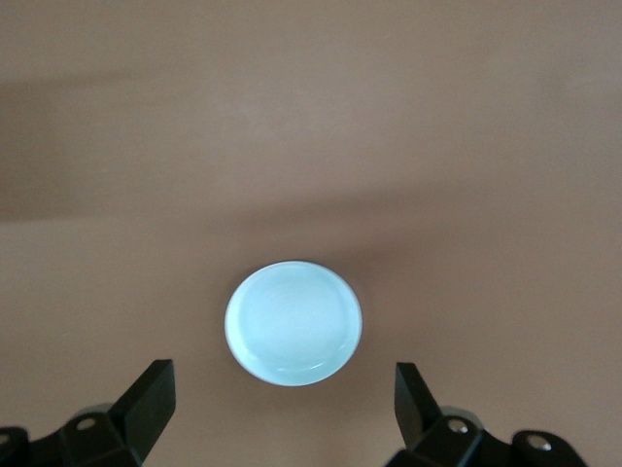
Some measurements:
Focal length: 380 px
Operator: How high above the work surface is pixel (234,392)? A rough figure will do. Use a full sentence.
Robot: Pixel (234,392) is 0 cm above the work surface.
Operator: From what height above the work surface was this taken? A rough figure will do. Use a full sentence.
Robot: The lens's height over the work surface is 50 cm.
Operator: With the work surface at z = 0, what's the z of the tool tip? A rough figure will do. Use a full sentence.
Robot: To bring its tips level with the work surface, the hand must descend 35 cm.
